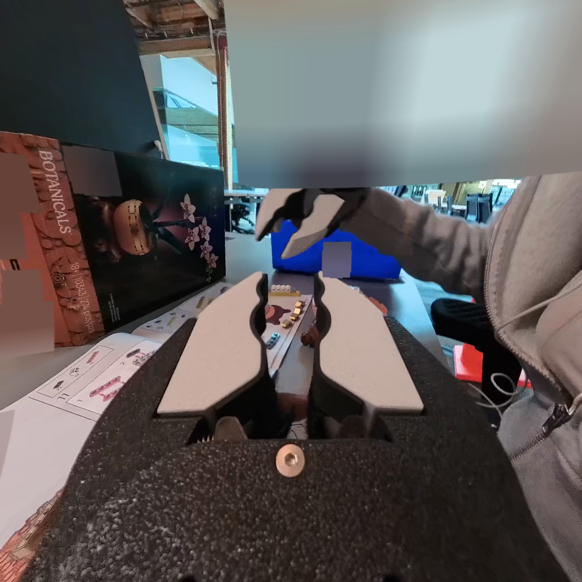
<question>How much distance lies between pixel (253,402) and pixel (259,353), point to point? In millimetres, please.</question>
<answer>14 mm</answer>
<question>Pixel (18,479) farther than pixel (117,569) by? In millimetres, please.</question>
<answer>101 mm</answer>
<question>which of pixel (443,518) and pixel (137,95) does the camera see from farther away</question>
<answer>pixel (137,95)</answer>
